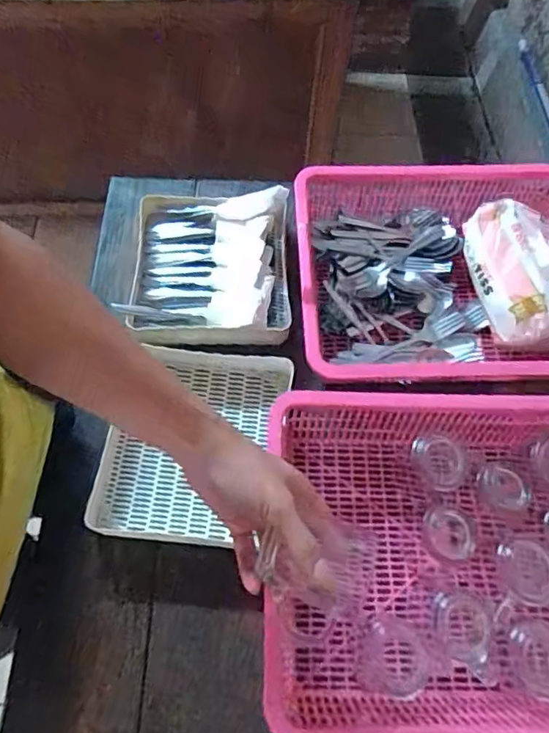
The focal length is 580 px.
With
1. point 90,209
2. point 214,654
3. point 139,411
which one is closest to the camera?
point 139,411

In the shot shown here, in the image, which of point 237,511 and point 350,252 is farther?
point 350,252

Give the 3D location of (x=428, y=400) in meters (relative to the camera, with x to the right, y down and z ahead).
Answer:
(0.172, 0.033, 0.671)

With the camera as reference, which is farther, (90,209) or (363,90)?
(363,90)

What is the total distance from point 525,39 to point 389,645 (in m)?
1.838

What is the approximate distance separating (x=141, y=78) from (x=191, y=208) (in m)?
0.600

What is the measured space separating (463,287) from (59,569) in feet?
2.009

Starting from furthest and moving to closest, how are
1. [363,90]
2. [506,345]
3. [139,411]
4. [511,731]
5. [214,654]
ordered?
[363,90]
[506,345]
[214,654]
[511,731]
[139,411]

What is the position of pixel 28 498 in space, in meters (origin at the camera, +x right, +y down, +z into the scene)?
(-0.240, 0.123, 0.601)

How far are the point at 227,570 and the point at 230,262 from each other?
37.6 centimetres

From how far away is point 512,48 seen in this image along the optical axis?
68.77 inches

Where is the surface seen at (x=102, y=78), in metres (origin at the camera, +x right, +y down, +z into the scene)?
(-0.394, -0.659, 1.230)

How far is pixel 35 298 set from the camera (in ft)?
1.439

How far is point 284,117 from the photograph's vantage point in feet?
4.157

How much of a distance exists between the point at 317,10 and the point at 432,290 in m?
0.600

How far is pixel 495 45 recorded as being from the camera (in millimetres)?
1804

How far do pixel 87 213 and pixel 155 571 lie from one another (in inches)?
42.84

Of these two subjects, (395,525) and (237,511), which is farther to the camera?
(395,525)

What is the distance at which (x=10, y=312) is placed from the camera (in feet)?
1.436

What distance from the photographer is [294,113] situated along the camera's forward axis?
1.250 meters

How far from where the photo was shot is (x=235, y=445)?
0.493 metres

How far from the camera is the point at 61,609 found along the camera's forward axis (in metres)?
0.677

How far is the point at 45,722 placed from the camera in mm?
644
